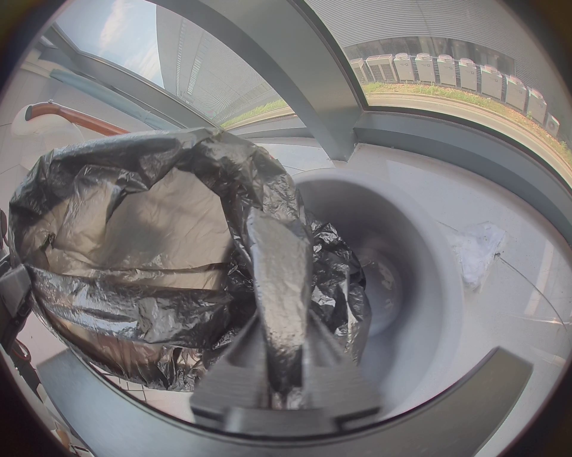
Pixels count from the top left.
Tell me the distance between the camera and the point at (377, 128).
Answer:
Approximately 29.2 cm.
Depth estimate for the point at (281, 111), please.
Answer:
Approximately 56.7 cm.
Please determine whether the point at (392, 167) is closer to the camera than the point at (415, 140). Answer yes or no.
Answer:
No.
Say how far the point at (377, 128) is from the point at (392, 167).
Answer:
Approximately 9.9 cm.
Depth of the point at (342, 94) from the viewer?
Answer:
Approximately 26.9 cm.
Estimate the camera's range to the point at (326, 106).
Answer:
Approximately 26.7 cm.
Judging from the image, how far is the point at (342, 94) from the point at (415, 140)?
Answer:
Approximately 19.1 cm.
